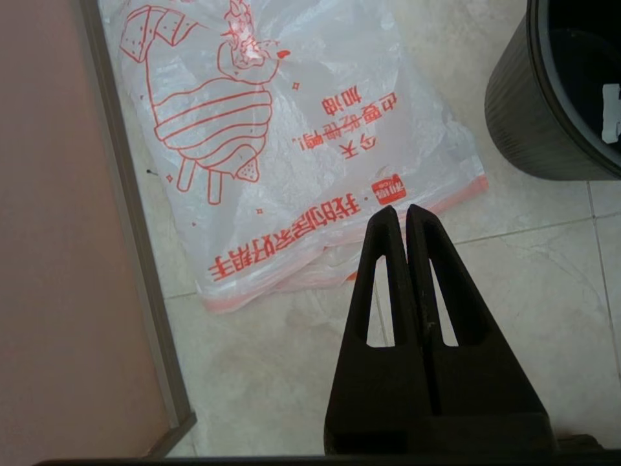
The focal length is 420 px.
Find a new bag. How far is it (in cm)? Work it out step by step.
Pixel: (274, 162)
Opposite edges: (151, 169), (412, 65)
Span in the image = √((412 - 151)² + (169 - 65)²) = 281 px
Real span ≈ 33.4 cm
Distance = focal length × real span / span in the image = 420 × 33.4 / 281 = 49.9 cm
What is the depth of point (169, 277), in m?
0.593
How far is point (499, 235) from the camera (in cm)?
56.2
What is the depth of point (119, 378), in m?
0.519
